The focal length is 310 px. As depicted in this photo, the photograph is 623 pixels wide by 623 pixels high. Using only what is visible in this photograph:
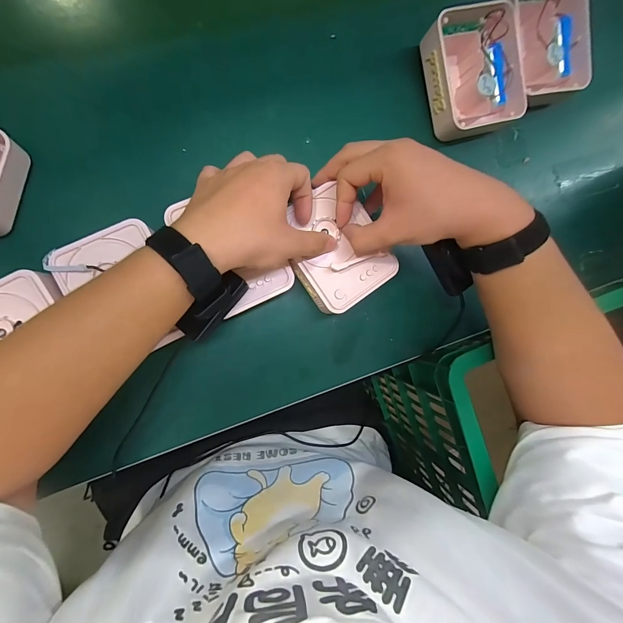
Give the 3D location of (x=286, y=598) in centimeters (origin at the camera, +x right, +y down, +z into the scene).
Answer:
(-1.9, 19.8, 22.0)

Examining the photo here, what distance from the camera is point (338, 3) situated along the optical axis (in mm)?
378

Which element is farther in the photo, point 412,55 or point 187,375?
point 412,55

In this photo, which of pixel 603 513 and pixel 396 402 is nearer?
pixel 603 513

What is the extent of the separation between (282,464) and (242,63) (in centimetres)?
48.5

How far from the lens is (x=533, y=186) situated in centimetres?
43.4

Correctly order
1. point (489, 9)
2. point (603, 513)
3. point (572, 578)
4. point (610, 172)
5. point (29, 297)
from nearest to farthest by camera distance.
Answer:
point (572, 578) → point (603, 513) → point (29, 297) → point (489, 9) → point (610, 172)

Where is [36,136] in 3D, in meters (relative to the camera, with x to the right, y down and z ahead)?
(-0.284, -0.180, 0.298)

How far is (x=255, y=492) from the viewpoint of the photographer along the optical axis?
0.36 m

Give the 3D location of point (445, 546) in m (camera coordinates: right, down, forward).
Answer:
(0.107, 0.191, 0.266)

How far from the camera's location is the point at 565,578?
211 mm

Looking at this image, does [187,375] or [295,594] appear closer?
[295,594]

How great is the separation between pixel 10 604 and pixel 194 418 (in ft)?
0.58

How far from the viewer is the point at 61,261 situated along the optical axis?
0.916 feet

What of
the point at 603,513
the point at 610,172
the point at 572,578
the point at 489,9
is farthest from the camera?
the point at 610,172

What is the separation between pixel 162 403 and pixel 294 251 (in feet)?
0.71

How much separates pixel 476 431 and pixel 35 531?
38.5cm

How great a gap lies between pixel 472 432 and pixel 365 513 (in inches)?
5.38

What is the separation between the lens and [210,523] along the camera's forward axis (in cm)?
31.6

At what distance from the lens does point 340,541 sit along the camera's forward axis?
0.27 metres

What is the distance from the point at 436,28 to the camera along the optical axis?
1.143 feet

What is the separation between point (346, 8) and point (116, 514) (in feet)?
2.57

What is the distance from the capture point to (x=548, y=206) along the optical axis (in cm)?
44.7
